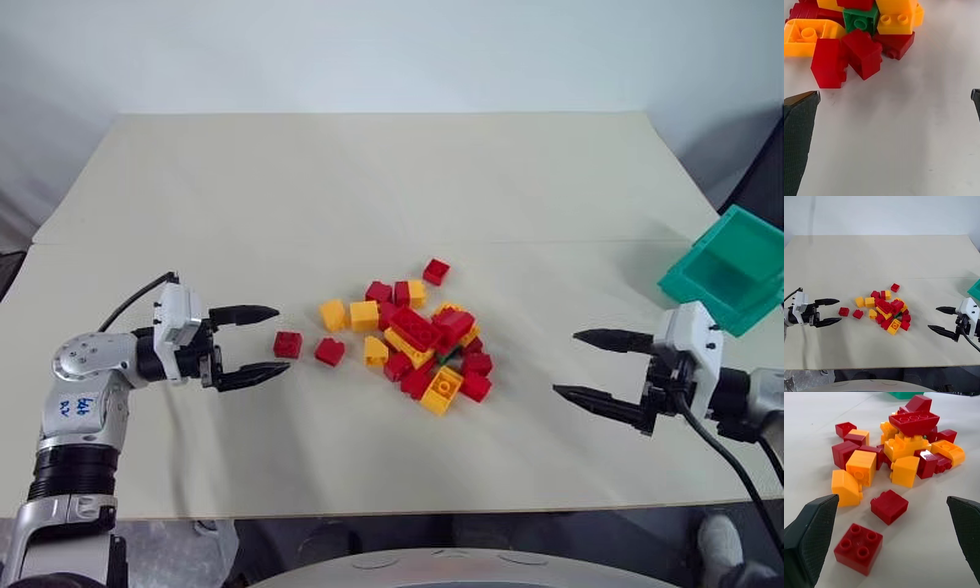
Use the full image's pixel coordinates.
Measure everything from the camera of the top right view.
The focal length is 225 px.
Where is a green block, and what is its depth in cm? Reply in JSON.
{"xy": [859, 19], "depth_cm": 18.0}
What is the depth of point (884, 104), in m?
0.181
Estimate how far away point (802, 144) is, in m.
0.081
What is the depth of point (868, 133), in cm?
16.8
